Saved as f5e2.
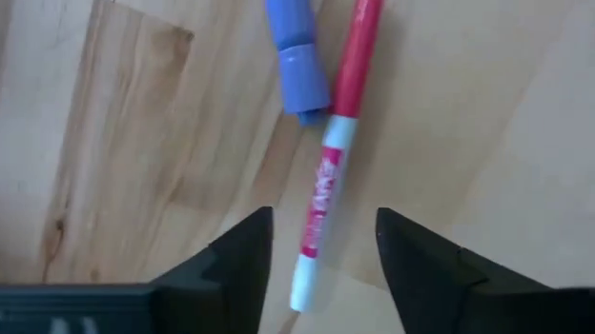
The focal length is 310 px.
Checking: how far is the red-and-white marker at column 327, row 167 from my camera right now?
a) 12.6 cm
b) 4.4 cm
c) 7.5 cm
a
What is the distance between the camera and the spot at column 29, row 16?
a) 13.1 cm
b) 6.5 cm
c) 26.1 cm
a
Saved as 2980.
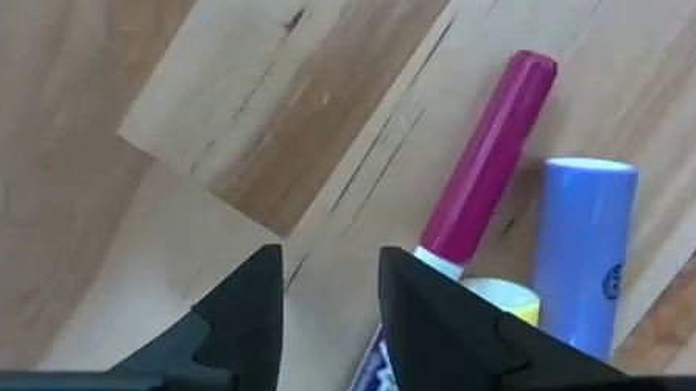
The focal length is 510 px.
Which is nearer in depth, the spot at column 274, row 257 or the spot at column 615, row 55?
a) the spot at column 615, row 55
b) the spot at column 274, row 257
b
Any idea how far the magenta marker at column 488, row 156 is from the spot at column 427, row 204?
1.7 cm
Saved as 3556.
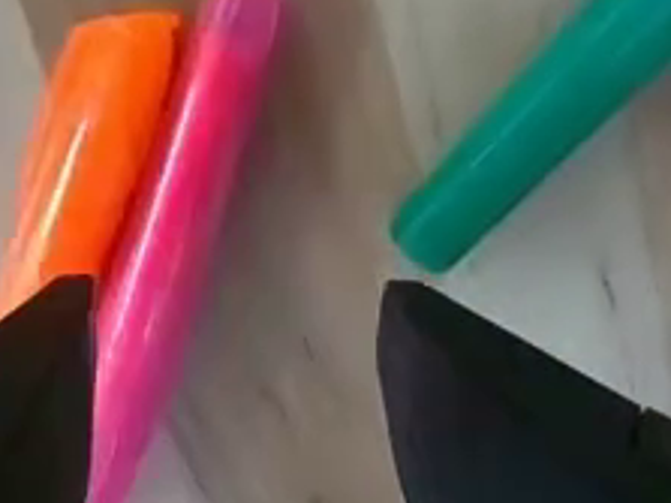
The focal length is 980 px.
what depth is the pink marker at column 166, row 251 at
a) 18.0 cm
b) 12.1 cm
b
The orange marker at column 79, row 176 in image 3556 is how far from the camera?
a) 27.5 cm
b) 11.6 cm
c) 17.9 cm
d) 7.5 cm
b
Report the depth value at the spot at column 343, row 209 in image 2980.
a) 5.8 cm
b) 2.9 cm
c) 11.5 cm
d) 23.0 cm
c
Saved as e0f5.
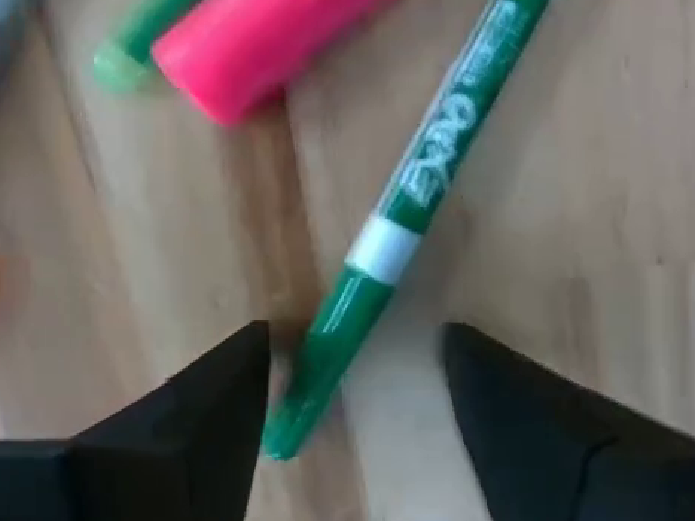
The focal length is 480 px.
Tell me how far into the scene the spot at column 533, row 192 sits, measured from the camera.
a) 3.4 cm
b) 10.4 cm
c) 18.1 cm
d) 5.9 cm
b
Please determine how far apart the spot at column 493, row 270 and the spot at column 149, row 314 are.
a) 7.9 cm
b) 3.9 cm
a
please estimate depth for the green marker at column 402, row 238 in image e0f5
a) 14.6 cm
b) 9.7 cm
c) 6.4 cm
b
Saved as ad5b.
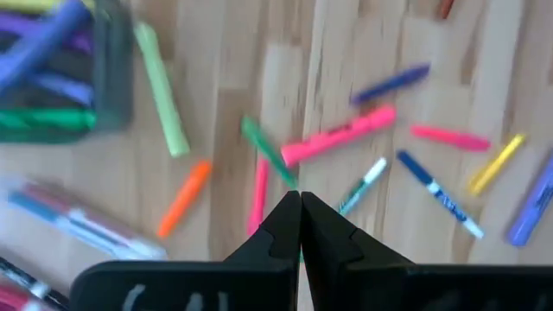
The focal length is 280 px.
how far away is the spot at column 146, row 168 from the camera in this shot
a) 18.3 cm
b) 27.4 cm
b
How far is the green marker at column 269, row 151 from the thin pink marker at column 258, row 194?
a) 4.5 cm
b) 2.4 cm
a
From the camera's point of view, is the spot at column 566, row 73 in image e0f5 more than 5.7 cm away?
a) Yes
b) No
a
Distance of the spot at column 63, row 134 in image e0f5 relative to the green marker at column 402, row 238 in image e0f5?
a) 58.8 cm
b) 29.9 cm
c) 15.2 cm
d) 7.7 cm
d
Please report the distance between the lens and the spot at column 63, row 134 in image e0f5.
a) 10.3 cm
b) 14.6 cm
a
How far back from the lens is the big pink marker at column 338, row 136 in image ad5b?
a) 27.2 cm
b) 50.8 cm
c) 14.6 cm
a
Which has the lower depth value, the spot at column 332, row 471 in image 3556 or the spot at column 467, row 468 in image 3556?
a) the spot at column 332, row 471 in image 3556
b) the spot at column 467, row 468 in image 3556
b
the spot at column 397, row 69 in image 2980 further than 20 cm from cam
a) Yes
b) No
b
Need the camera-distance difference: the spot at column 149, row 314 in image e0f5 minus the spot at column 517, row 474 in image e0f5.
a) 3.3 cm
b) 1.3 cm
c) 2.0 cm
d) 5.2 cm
a
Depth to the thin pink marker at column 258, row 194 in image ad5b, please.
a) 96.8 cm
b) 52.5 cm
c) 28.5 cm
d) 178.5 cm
c
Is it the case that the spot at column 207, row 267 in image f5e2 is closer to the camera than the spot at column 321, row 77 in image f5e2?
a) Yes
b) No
a
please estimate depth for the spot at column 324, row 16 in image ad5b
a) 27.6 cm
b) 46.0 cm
a
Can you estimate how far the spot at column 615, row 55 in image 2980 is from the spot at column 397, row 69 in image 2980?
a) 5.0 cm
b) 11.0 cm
a
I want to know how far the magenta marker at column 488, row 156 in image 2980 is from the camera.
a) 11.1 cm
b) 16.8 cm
a
